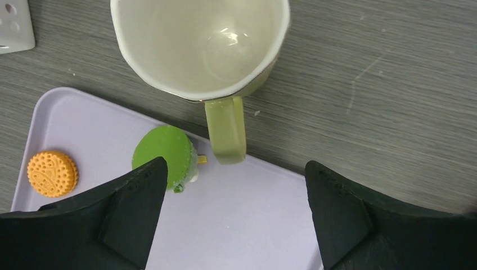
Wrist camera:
direction to move the lilac tray seen at 249,233 to reach the orange biscuit seen at 52,171, left or right: left
In the image, the sideways direction away from the mug seen at 199,46 for the gripper is right.
Sliding the lilac tray seen at 249,233 over to the mug seen at 199,46 would move it in the image in this vertical direction: up.
Sliding the orange biscuit seen at 52,171 over to the mug seen at 199,46 would move it in the image in this vertical direction: up.
